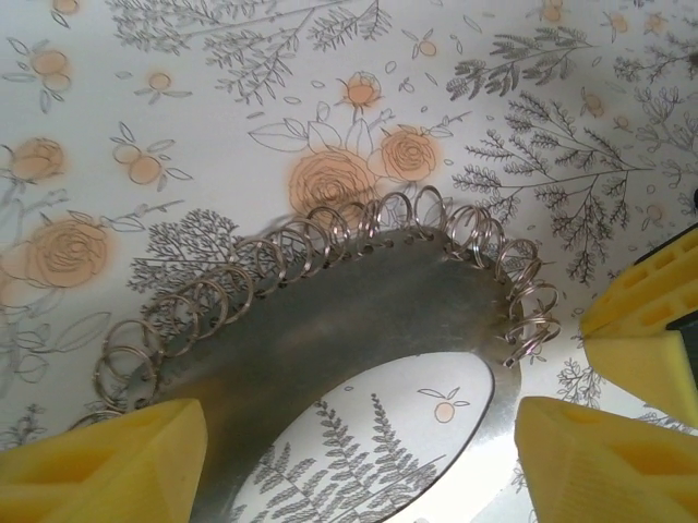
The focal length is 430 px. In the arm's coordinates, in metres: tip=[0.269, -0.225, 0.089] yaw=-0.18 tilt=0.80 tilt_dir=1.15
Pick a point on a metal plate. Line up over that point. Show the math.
Metal plate: pixel (394, 304)
Spot straight below the gripper: (314, 411)
Error right in the image ≈ 0.032 m
Error up in the image ≈ 0.042 m
Image right, in the arm's axes = (cos(yaw), sin(yaw)) = (cos(-0.18), sin(-0.18)) = (0.984, -0.179)
Image up, in the arm's axes = (-sin(yaw), cos(yaw)) = (0.179, 0.984)
Move = error right × image right + error up × image up = 0.032 × (0.984, -0.179) + 0.042 × (0.179, 0.984) = (0.039, 0.036) m
Goal = tip + move = (0.269, -0.225) + (0.039, 0.036) = (0.308, -0.189) m
Distance to move = √(0.039² + 0.036²) = 0.053 m
Already lined up (within 0.02 m)? 0.053 ≥ 0.02, so no
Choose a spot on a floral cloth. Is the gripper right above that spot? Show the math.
Floral cloth: pixel (172, 124)
Spot straight below the gripper: (314, 411)
Error right in the image ≈ -0.064 m
Error up in the image ≈ 0.115 m
Image right, in the arm's axes = (cos(yaw), sin(yaw)) = (cos(-0.18), sin(-0.18)) = (0.984, -0.179)
Image up, in the arm's axes = (-sin(yaw), cos(yaw)) = (0.179, 0.984)
Move = error right × image right + error up × image up = -0.064 × (0.984, -0.179) + 0.115 × (0.179, 0.984) = (-0.042, 0.125) m
Goal = tip + move = (0.269, -0.225) + (-0.042, 0.125) = (0.227, -0.100) m
Distance to move = √((-0.042)² + 0.125²) = 0.132 m
Lined up (within 0.02 m)? 0.132 ≥ 0.02, so no
